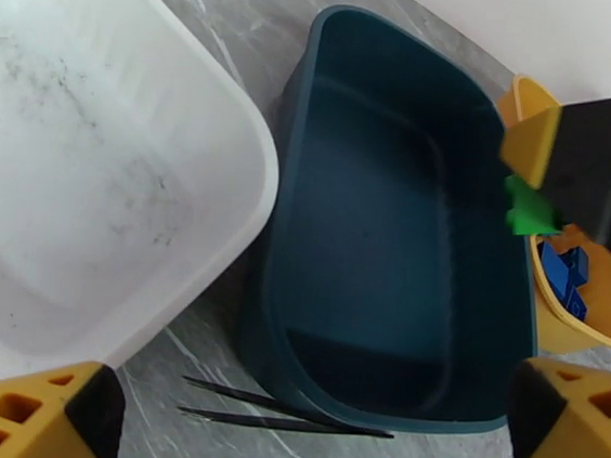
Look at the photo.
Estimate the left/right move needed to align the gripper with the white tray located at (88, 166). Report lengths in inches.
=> Left by 4.6 in
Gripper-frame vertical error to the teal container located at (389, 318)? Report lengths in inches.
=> Down by 4.4 in
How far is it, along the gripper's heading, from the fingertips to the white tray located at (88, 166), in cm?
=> About 12.5 cm
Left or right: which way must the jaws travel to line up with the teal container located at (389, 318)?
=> Right
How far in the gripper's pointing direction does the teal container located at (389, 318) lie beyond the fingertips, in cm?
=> About 12.7 cm
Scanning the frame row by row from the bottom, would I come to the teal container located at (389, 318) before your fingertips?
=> No
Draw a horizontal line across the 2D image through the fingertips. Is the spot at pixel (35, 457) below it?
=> Yes
